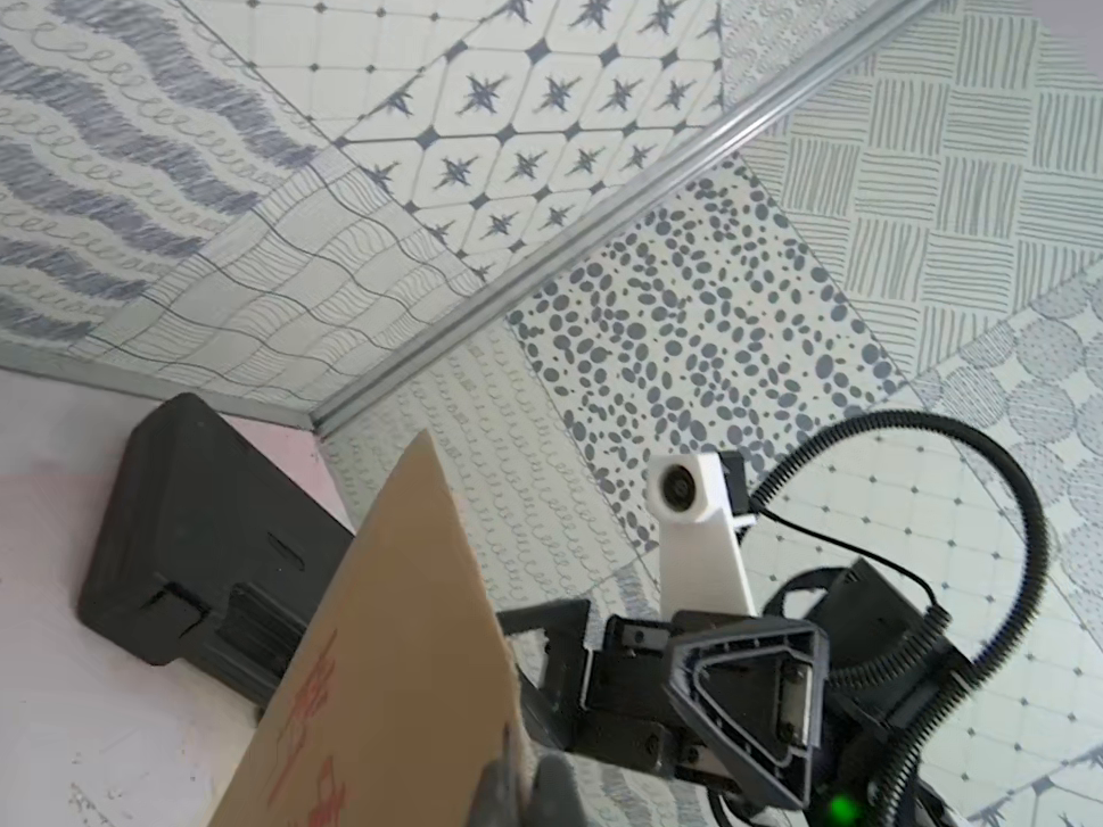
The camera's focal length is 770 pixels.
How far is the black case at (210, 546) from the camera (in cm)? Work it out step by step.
Physical size ≈ 17.6 cm
Opposite edges: (152, 663), (258, 451)
Size in pixels = √((258 − 152)² + (663 − 451)²) = 237 px
Depth = focal length × physical size / size in pixels = 770 × 17.6 / 237 = 57.2 cm
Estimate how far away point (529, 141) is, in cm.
72.8
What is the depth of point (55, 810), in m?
0.398
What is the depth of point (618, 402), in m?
0.910
